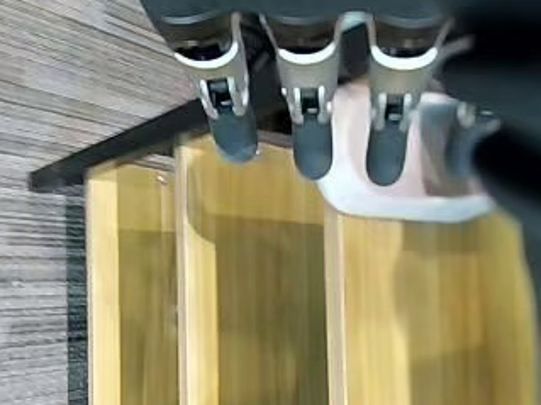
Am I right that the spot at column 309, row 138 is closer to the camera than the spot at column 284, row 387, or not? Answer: Yes
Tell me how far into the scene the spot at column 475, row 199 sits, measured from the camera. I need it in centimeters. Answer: Approx. 40.6 cm
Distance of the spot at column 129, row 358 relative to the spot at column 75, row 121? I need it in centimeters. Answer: Approx. 31.4 cm
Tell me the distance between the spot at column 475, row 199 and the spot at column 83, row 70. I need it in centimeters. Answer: Approx. 56.6 cm
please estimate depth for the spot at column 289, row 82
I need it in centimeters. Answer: Approx. 15.7 cm
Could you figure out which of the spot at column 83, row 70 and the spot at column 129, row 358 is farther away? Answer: The spot at column 83, row 70
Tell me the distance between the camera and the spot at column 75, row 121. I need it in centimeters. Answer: Approx. 76.0 cm
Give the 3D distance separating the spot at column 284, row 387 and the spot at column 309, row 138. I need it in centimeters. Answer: Approx. 42.4 cm
